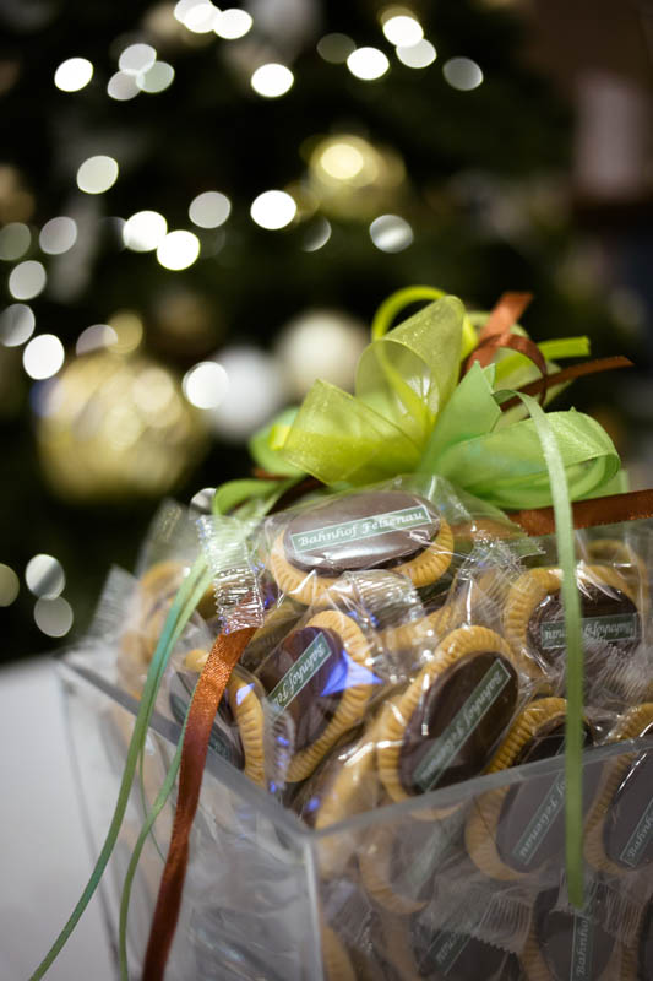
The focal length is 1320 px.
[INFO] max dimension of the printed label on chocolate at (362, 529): 46 millimetres.
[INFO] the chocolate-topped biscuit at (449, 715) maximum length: 56 millimetres.
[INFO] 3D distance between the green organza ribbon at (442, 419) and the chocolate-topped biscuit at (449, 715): 123 millimetres.
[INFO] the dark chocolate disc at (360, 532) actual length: 51 millimetres.
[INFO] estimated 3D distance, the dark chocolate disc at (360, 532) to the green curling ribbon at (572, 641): 85 millimetres.
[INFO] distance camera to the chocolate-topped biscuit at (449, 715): 385 millimetres.
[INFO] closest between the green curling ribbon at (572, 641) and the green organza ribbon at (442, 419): The green curling ribbon.
